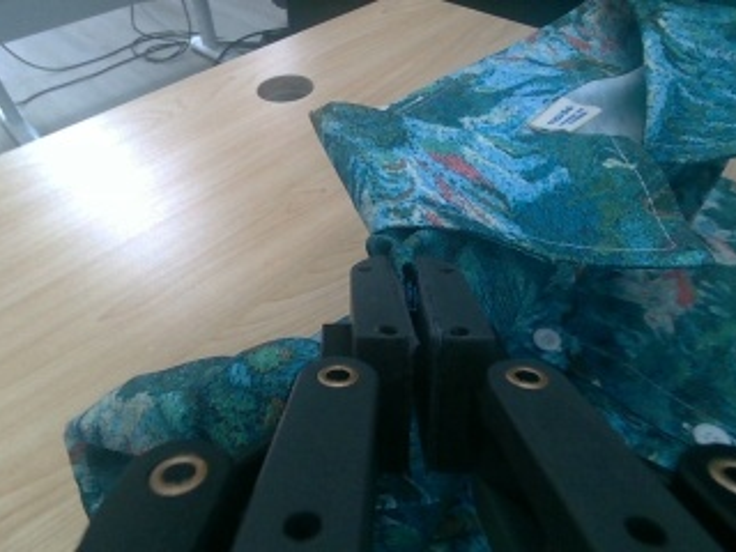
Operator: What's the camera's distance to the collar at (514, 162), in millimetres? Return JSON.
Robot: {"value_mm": 131}
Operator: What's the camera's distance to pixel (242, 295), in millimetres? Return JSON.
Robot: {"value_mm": 270}
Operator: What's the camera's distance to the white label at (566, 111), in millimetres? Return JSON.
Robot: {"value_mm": 148}
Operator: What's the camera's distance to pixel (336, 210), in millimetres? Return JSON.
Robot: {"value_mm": 316}
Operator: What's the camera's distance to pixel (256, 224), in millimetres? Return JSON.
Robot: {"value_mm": 309}
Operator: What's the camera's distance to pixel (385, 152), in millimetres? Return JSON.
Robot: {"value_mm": 134}
